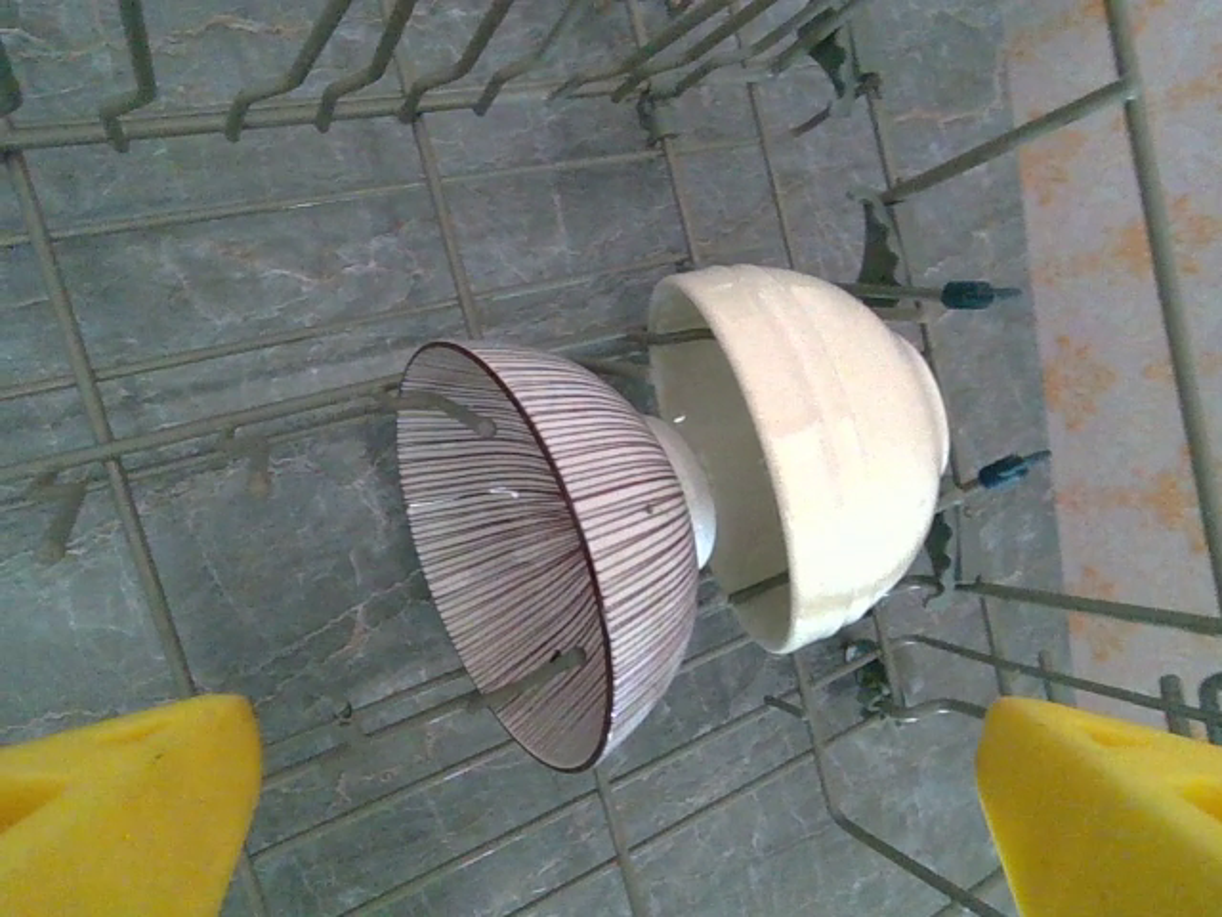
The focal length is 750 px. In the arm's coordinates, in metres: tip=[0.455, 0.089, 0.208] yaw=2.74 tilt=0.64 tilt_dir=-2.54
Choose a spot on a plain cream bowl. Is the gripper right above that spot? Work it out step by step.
Plain cream bowl: pixel (808, 409)
Where the gripper would land: (439, 598)
Offset right in the picture ≈ 0.069 m
Offset up in the picture ≈ 0.051 m
Picture right, in the arm's axes = (cos(yaw), sin(yaw)) = (cos(2.74), sin(2.74)) = (-0.920, 0.391)
Picture up, in the arm's axes = (-sin(yaw), cos(yaw)) = (-0.391, -0.920)
Move = offset right × picture right + offset up × picture up = 0.069 × (-0.920, 0.391) + 0.051 × (-0.391, -0.920) = (-0.083, -0.020) m
New position = tip + move = (0.455, 0.089) + (-0.083, -0.020) = (0.372, 0.069) m
Length of the move = √((-0.083)² + (-0.020)²) = 0.085 m
Lined up (within 0.02 m)? 0.085 ≥ 0.02, so no
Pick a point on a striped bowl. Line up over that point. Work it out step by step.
Striped bowl: pixel (554, 535)
Where the gripper would land: (439, 598)
Offset right in the picture ≈ 0.032 m
Offset up in the picture ≈ 0.020 m
Picture right, in the arm's axes = (cos(yaw), sin(yaw)) = (cos(2.74), sin(2.74)) = (-0.920, 0.391)
Picture up, in the arm's axes = (-sin(yaw), cos(yaw)) = (-0.391, -0.920)
Move = offset right × picture right + offset up × picture up = 0.032 × (-0.920, 0.391) + 0.020 × (-0.391, -0.920) = (-0.037, -0.006) m
New position = tip + move = (0.455, 0.089) + (-0.037, -0.006) = (0.418, 0.083) m
Length of the move = √((-0.037)² + (-0.006)²) = 0.037 m
Lined up before the move (within 0.02 m)? 0.037 ≥ 0.02, so no
